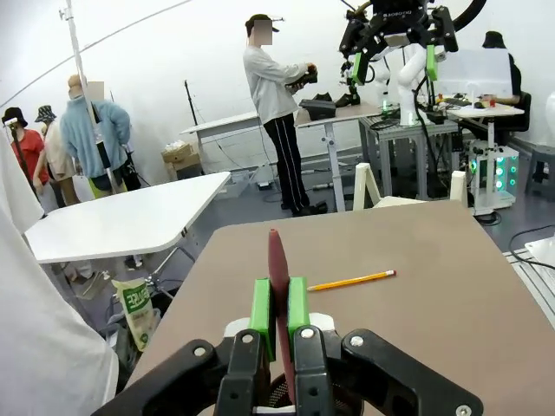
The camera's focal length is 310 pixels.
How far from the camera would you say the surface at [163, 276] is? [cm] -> Approximately 227.0 centimeters.
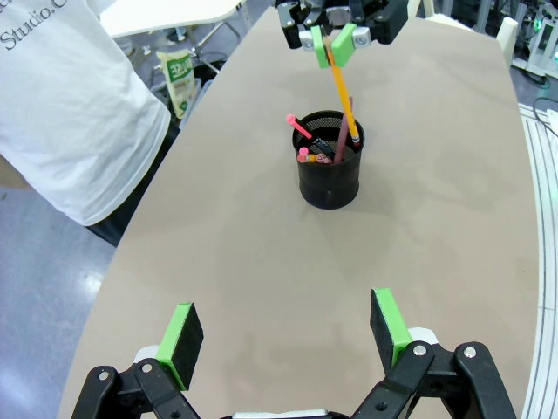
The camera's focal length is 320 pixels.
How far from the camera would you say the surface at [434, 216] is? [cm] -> Approximately 39.1 centimeters.
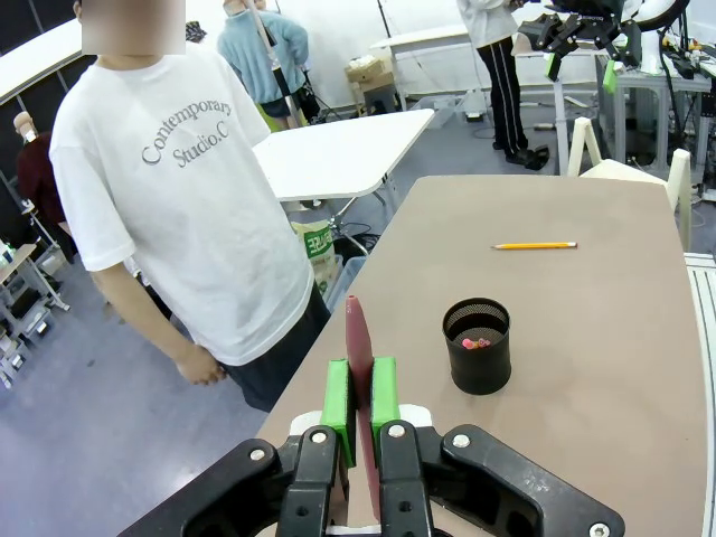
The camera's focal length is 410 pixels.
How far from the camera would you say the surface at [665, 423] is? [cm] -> Approximately 37.8 centimeters.
